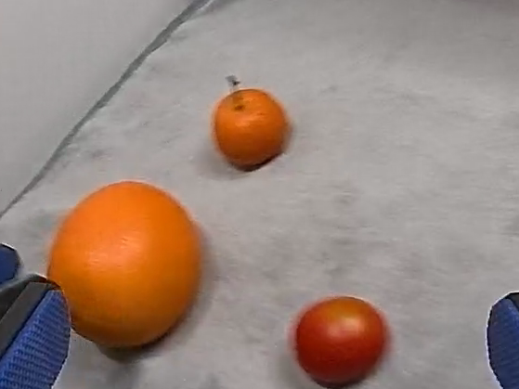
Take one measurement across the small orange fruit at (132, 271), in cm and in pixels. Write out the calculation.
Real size ≈ 6.5 cm
Endpoints: (93, 193), (164, 335)
Size in the image = √((164 − 93)² + (335 − 193)²) = 159 px
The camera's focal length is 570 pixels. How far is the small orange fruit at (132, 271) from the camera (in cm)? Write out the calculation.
Distance = focal length × real size / size in the image = 570 × 6.5 / 159 = 23.3 cm
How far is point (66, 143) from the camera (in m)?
0.366
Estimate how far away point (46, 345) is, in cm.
10.1
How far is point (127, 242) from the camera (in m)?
0.215
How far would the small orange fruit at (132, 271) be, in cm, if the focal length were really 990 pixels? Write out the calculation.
Distance = focal length × real size / size in the image = 990 × 6.5 / 159 = 40.5 cm
